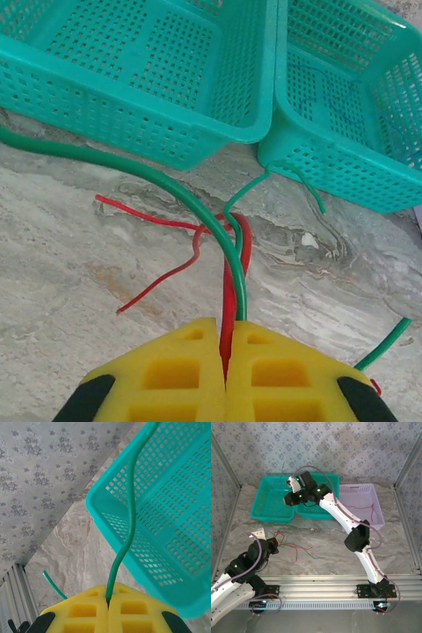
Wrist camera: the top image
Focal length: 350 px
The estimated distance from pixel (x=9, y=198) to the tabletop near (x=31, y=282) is 7 cm.
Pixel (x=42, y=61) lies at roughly 23 cm from the camera.
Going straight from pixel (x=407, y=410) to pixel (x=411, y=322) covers 9 cm.
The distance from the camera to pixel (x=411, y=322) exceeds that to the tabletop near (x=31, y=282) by 12 cm.
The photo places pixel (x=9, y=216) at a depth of 27 cm.
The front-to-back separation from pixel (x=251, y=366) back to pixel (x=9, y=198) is 21 cm.
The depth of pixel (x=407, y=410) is 32 cm.
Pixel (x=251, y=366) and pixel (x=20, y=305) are 23 cm apart.
